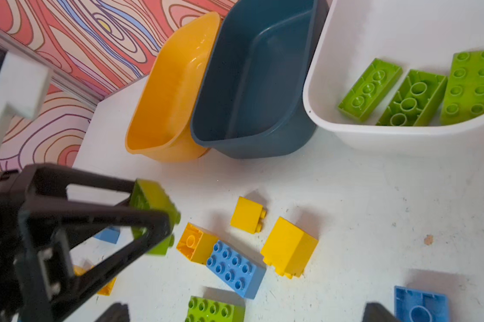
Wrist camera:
Question: Is my hand over to the left of the yellow tub at <167, 146>?
Answer: No.

Question: left or right: which way should the green brick at <475, 67> move to be centred horizontally in the shot?
Answer: Left.

Question: Which way, left or right, should the blue brick at <239, 272> be dragged across the image to reach the green brick at <475, 67>?
Answer: Right.

Question: Would the gripper's fingertips be past the green brick at <475, 67> after a 40cm push forward?
Answer: Yes.

Question: To reach the blue brick at <239, 272>, which vertical direction in the picture must the green brick at <475, 67> travel?
Answer: Down.

